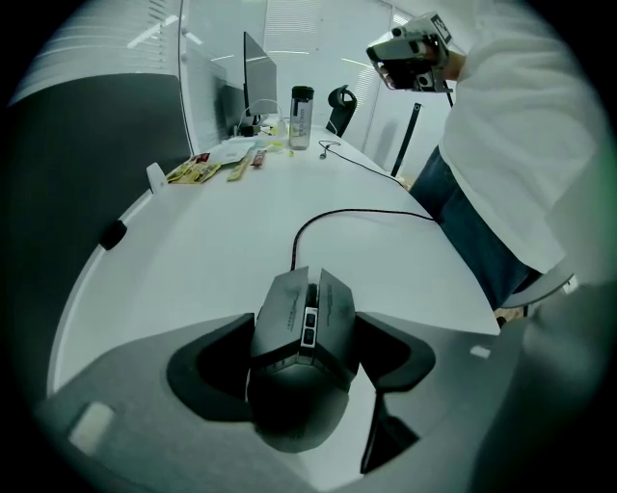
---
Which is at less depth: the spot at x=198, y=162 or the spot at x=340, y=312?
The spot at x=340, y=312.
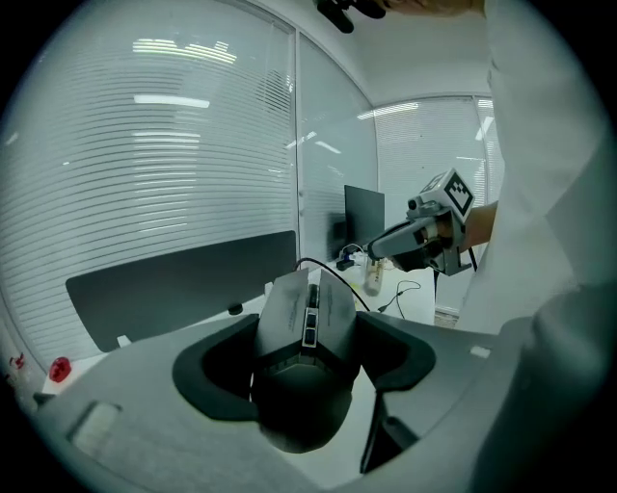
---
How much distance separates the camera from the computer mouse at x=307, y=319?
10 centimeters.
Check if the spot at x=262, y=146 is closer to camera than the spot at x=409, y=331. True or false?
False.
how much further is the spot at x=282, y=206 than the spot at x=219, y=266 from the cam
20 centimeters.
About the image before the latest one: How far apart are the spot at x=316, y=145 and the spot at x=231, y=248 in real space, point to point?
57 centimeters.
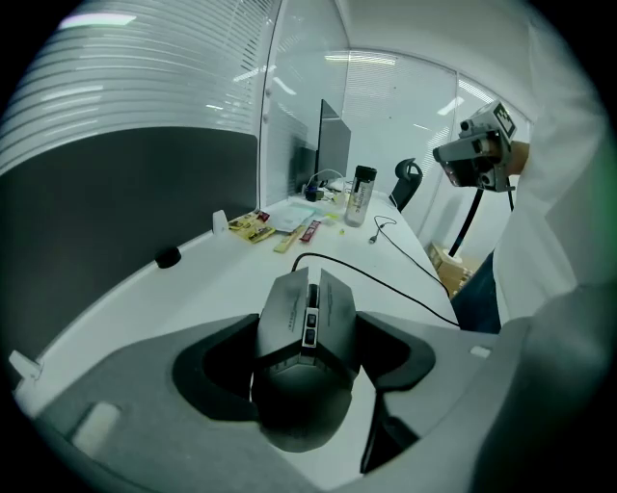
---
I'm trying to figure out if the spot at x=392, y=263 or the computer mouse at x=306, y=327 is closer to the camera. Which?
The computer mouse at x=306, y=327.
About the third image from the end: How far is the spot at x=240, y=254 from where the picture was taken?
15 centimeters.
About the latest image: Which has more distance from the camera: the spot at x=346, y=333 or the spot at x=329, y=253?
The spot at x=329, y=253.
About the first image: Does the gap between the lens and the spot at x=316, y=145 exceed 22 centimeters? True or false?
True.
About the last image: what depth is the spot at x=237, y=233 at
36 centimeters.
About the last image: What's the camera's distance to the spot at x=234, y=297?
20 centimeters.
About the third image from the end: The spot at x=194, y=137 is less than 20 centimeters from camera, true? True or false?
False.
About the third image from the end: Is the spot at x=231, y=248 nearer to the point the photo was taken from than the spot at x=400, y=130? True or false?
True.
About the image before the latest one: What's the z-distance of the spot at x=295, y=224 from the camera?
69 centimeters.
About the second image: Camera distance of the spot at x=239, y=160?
44 centimeters.
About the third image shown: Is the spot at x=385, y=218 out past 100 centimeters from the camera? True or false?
False.
